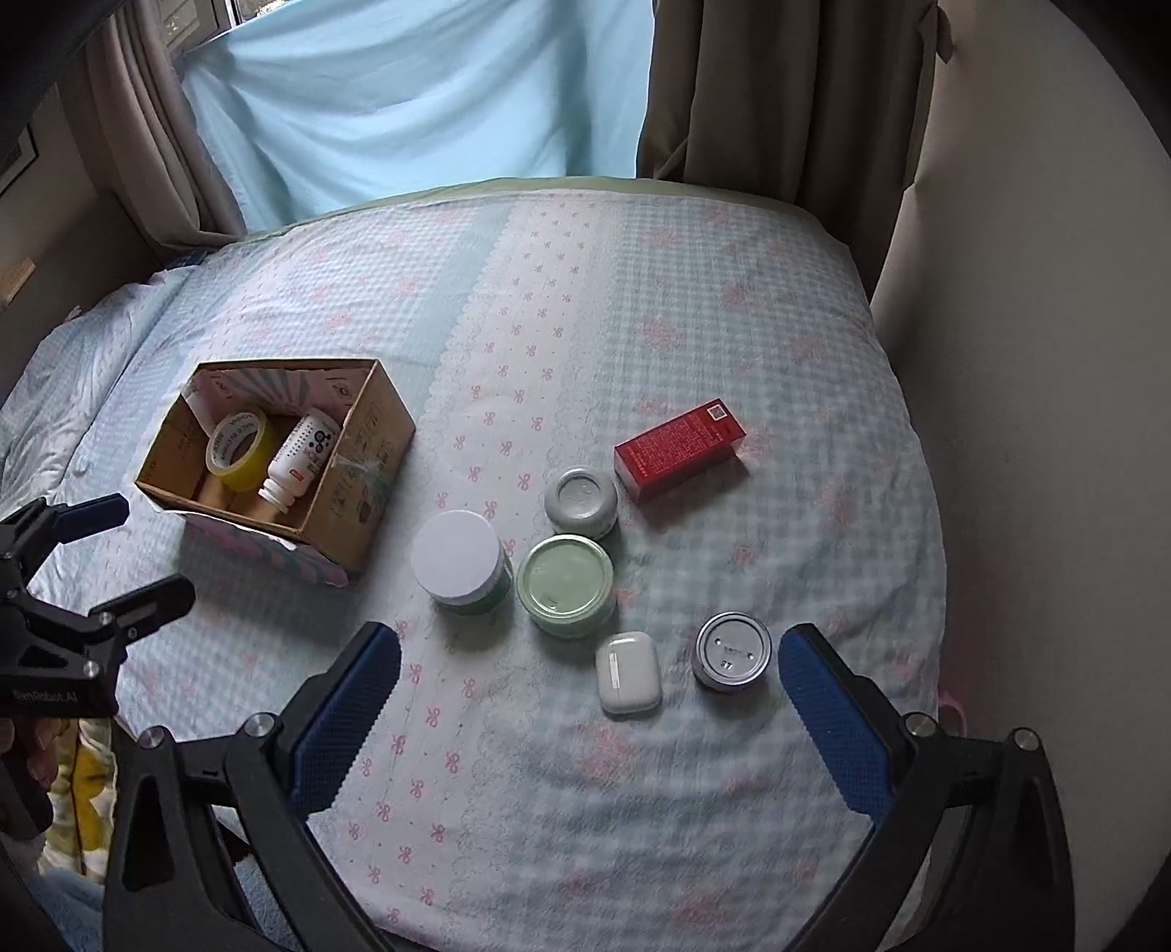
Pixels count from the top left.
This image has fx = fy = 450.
For someone standing in front of the camera and facing it, is the cardboard box located at column 323, row 537 to their left or right?
Right
If this photo were printed on thin paper and viewed through the back against a light, would the pale green lid appear to the left or right of the white bottle located at column 298, row 460?
Left
Would shoving the white bottle located at column 298, row 460 leftward bring it closer to the middle of the picture?
No
